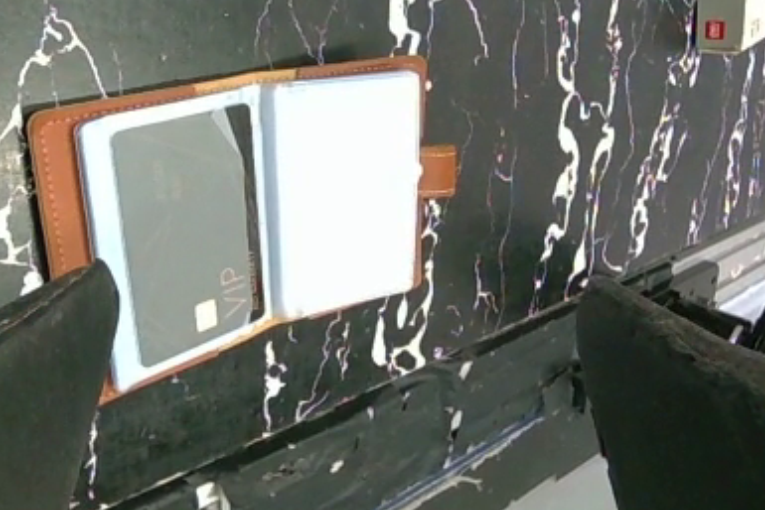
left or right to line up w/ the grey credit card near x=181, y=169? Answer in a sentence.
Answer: With respect to the fingers, the grey credit card is located on the left.
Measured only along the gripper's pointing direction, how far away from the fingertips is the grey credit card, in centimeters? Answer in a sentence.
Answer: The approach-axis offset between the TCP and the grey credit card is 8.9cm.
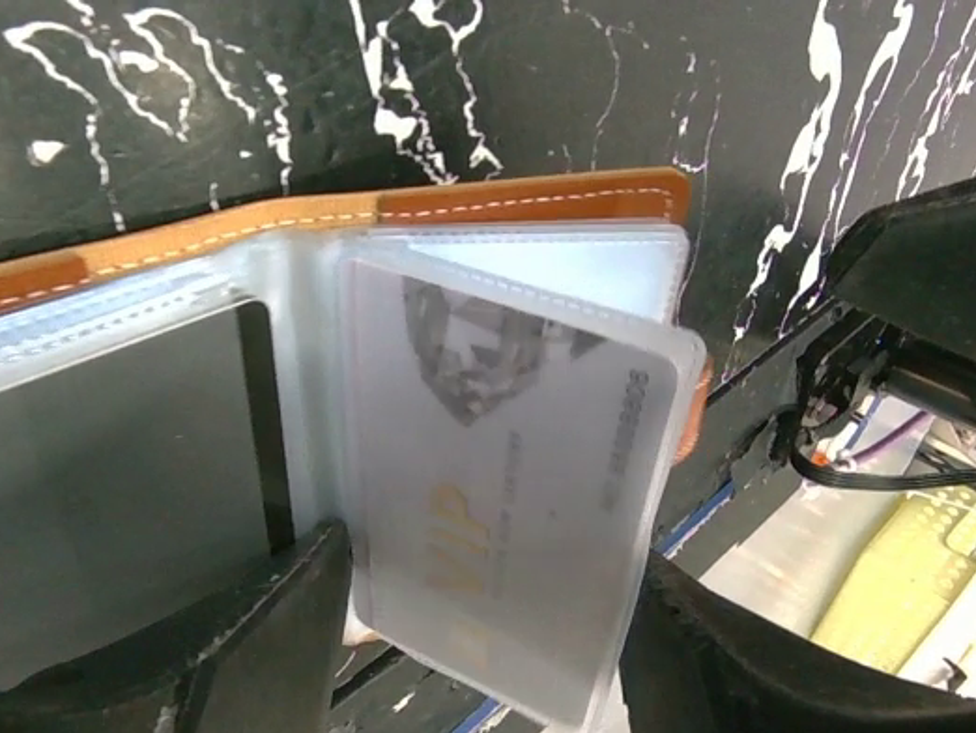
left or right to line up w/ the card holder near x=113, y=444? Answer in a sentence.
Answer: With respect to the fingers, the card holder near x=113, y=444 is located on the left.
